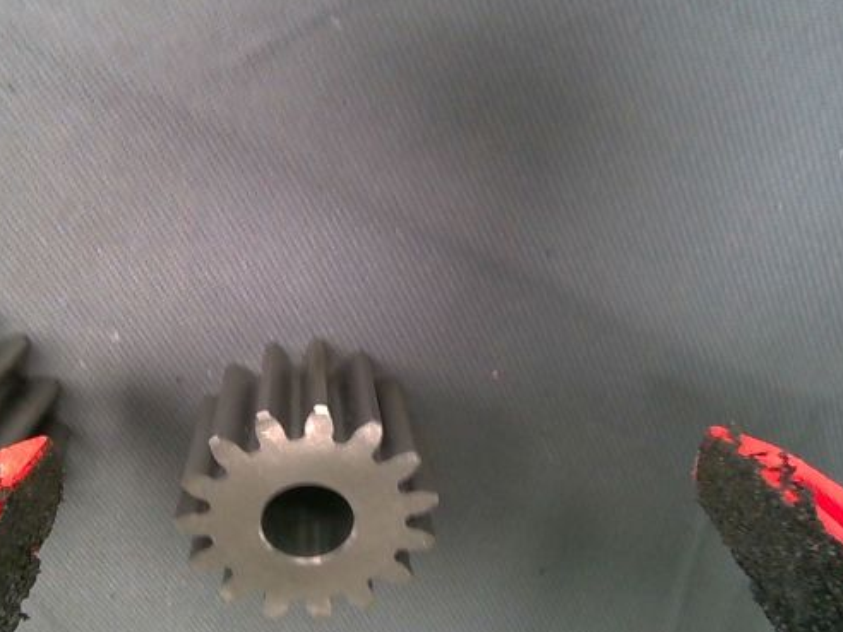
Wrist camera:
A grasp on the smaller gear located at (307, 502) requires a jaw opening of about 3.9 cm.
In camera coordinates, the smaller gear located at (307, 502) has a depth of 11.6 cm.
